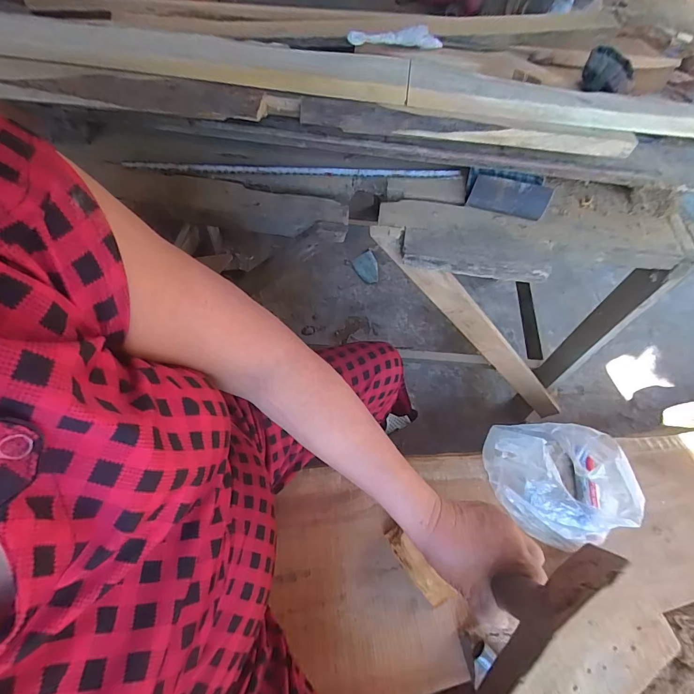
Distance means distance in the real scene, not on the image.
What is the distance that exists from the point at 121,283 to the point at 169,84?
0.41 metres

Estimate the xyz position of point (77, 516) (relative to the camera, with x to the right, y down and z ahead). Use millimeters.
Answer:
(-118, 74, 163)

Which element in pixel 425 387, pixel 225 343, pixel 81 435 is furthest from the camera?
pixel 425 387

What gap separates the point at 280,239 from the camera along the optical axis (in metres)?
0.53

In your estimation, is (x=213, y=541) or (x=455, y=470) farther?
(x=455, y=470)

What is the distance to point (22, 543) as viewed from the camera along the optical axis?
0.451 ft

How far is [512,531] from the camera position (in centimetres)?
32.1

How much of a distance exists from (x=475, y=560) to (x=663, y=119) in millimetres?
507

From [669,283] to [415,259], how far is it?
396mm

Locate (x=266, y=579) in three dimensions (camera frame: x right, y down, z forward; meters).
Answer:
(-0.070, 0.202, 0.323)

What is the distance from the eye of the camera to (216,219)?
1.688 feet

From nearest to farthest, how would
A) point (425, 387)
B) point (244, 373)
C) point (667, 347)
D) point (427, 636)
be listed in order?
point (244, 373), point (427, 636), point (425, 387), point (667, 347)

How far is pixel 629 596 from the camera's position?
0.24 metres

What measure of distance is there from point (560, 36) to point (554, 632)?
0.73 m

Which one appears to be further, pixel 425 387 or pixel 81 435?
pixel 425 387

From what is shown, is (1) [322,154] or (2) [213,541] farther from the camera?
(1) [322,154]

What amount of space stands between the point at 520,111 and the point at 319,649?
670mm

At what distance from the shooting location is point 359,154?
20.08 inches

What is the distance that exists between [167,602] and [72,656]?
44 millimetres

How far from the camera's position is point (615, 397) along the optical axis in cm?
111.2

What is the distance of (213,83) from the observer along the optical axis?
0.45 m

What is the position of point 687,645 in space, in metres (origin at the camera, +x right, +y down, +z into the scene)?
(0.493, 0.433, 0.539)

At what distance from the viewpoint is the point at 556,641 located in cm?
22.8
